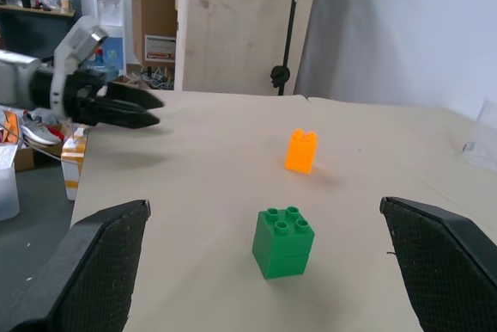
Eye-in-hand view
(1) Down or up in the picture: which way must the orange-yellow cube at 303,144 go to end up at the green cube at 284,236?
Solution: Down
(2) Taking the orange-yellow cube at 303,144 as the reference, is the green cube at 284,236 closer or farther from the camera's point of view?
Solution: Closer
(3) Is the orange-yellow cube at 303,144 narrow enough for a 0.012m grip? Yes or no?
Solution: No
